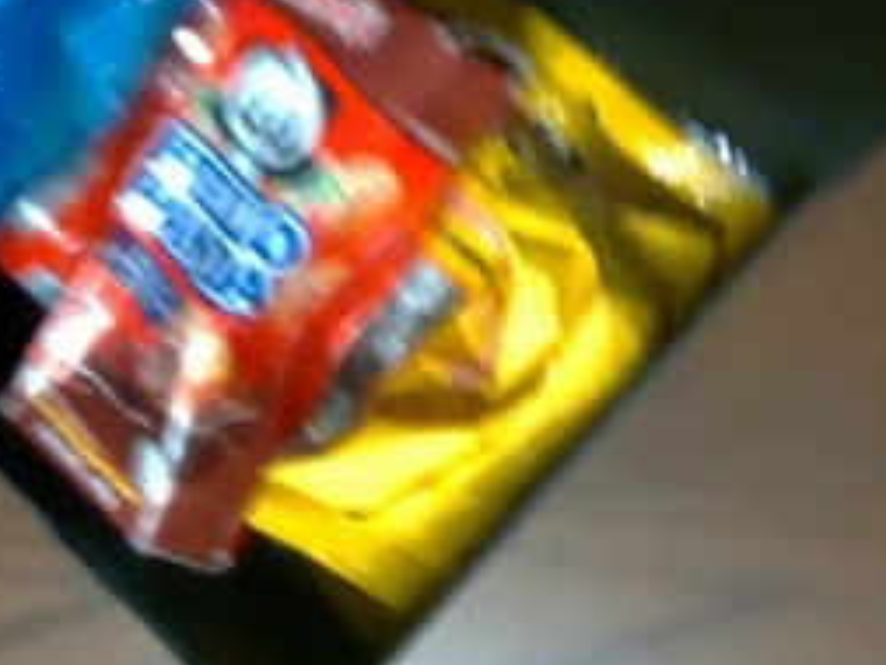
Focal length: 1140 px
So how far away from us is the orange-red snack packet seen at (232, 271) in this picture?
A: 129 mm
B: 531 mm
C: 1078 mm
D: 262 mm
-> D
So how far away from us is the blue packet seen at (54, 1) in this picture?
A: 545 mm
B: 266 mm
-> B
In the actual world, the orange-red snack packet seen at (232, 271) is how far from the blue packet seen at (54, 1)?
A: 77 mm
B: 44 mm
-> A
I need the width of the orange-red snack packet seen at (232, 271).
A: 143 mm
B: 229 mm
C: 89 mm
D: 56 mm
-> C
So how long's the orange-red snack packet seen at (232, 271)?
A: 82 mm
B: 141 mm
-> B
